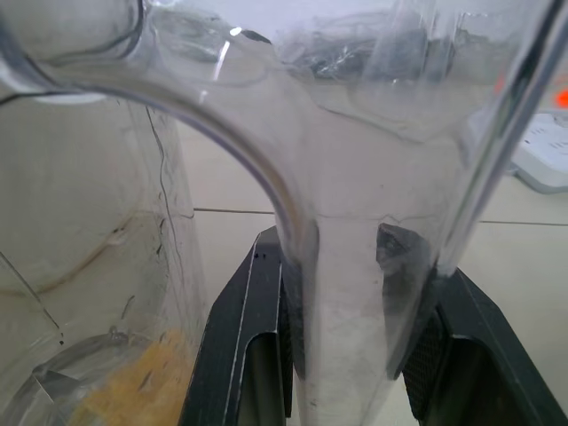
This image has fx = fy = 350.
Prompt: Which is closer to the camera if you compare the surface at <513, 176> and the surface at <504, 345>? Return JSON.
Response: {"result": "surface at <504, 345>"}

